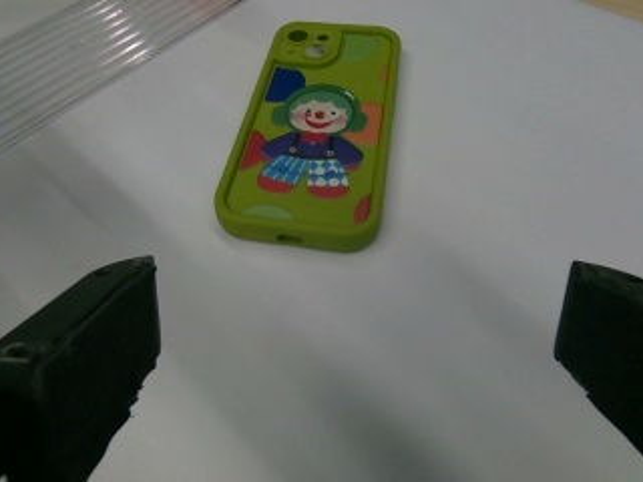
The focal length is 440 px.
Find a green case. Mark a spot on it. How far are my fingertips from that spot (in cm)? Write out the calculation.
Where the fingertips would meet: at (347, 266), depth ~ 11.2 cm
Green case: at (300, 193), depth ~ 19.9 cm
Forward = object depth - fingertip depth = 19.9 - 11.2 = 8.7 cm
Right of the fingertips ~ -1.5 cm
Down from the fingertips ~ -2.8 cm
Distance = sqrt(forward**2 + right**2 + down**2) = sqrt(8.7**2 + (-1.5)**2 + (-2.8)**2) = 9.3 cm
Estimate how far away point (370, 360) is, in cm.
16.9
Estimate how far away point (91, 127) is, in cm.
24.7
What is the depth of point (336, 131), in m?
0.22
